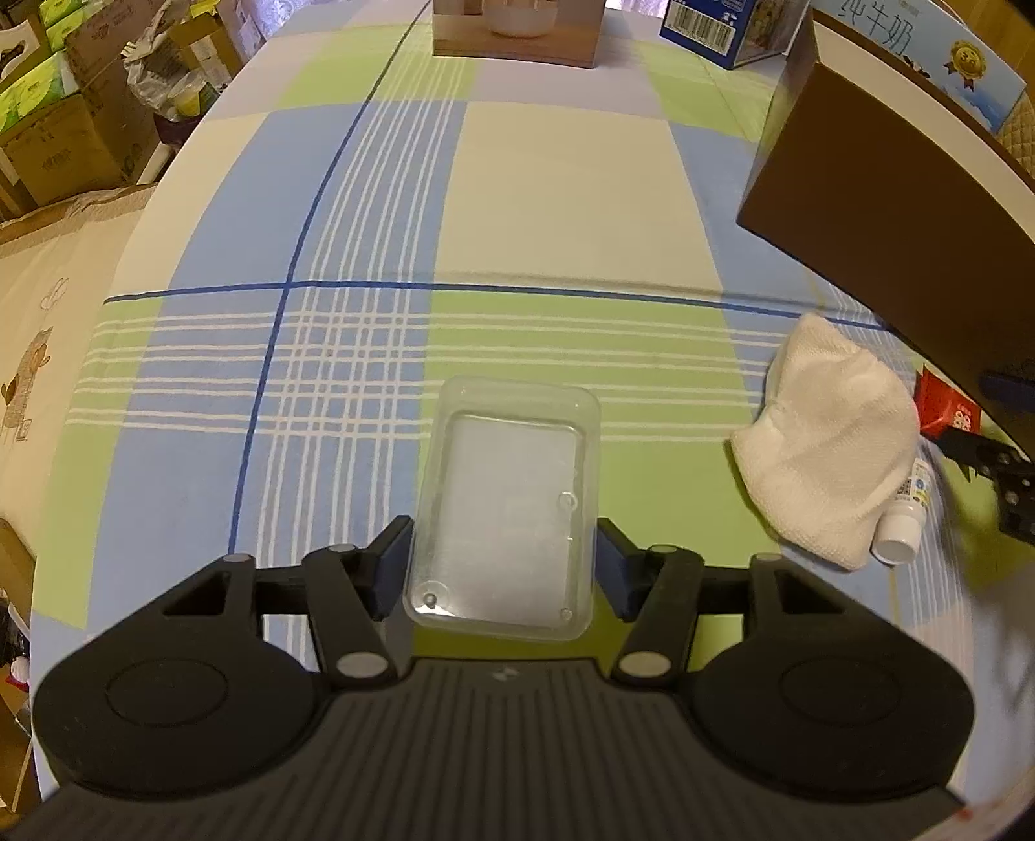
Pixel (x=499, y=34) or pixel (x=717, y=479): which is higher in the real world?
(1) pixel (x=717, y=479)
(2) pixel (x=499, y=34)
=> (2)
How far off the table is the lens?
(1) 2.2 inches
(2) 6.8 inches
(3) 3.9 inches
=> (2)
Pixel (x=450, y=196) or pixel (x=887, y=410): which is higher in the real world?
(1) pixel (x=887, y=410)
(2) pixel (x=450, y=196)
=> (1)
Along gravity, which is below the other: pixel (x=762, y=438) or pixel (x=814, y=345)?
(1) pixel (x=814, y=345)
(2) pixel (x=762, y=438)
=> (2)
